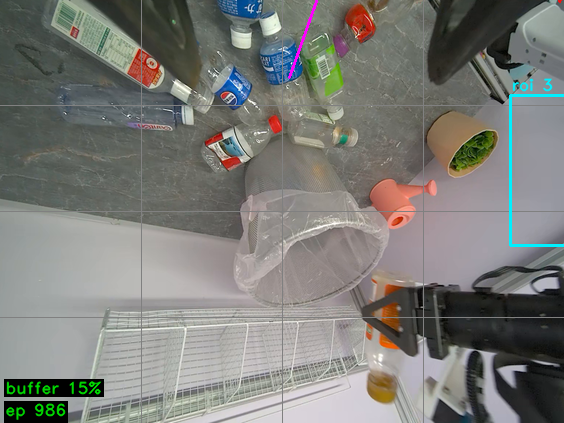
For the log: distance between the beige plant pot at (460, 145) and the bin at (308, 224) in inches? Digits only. 18.0
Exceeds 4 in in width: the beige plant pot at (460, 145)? yes
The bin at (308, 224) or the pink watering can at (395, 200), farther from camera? pink watering can
